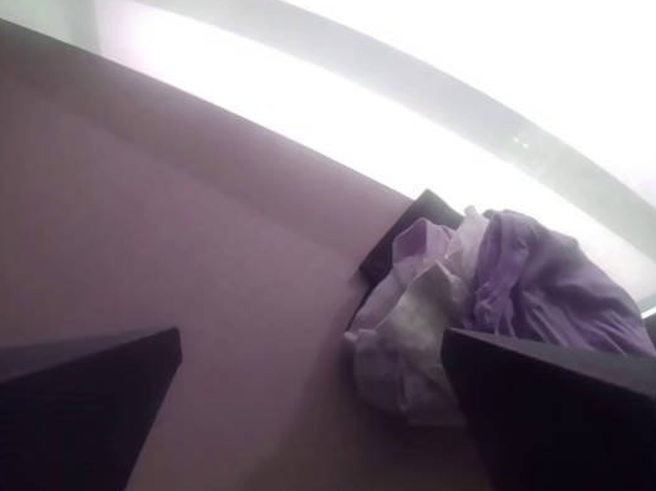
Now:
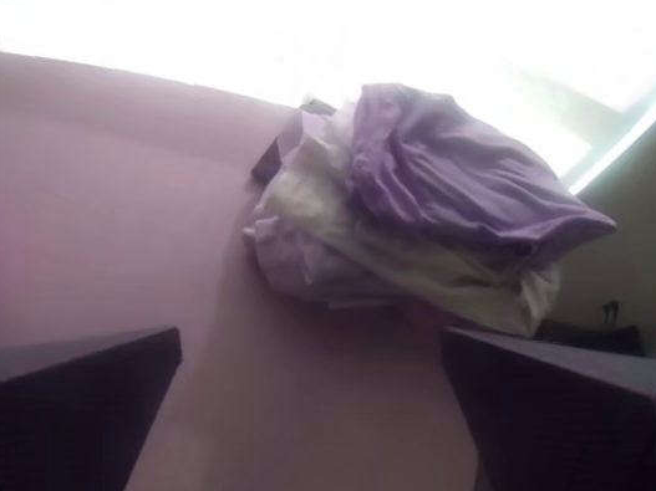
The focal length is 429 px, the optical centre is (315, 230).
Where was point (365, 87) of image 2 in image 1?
[498, 217]
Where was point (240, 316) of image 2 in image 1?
[322, 416]
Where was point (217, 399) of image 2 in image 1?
out of view
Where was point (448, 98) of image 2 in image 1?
[573, 242]
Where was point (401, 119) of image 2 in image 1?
[528, 264]
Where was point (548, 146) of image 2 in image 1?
[634, 271]
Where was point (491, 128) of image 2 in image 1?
[602, 274]
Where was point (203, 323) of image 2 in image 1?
[284, 416]
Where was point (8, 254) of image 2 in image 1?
[86, 297]
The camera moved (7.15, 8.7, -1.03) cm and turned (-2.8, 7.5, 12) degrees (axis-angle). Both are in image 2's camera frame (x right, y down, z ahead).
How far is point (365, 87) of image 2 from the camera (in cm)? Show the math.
Same point in image 1: (498, 217)
Lens distortion: too large to triangulate
Estimated depth ≈ 44.0 cm
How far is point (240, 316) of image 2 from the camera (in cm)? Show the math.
Same point in image 1: (322, 416)
Lens distortion: too large to triangulate
Estimated depth ≈ 45.2 cm
